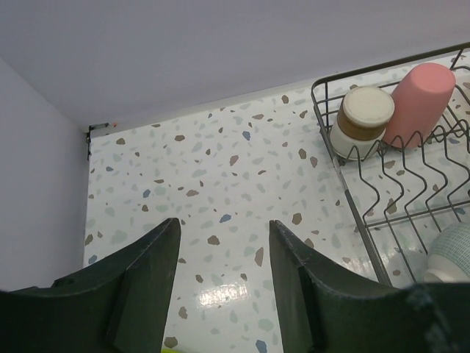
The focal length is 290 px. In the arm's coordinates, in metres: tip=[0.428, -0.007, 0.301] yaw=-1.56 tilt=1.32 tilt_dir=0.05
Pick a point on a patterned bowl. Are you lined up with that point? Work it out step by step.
Patterned bowl: at (449, 253)
Where the gripper would land if lowered straight down: (264, 288)
Gap right in the picture ≈ 0.202 m
Gap up in the picture ≈ 0.019 m
Picture right, in the arm's axes = (cos(yaw), sin(yaw)) = (cos(-1.56), sin(-1.56)) = (0.011, -1.000)
Picture up, in the arm's axes = (-sin(yaw), cos(yaw)) = (1.000, 0.011)
Move = gap right · picture right + gap up · picture up = 0.202 · (0.011, -1.000) + 0.019 · (1.000, 0.011) = (0.021, -0.202) m
Target = tip + move = (0.428, -0.007) + (0.021, -0.202) = (0.449, -0.209) m
Distance to move = √(0.021² + (-0.202)²) = 0.203 m
Lined up (within 0.02 m)? 0.203 ≥ 0.02, so no
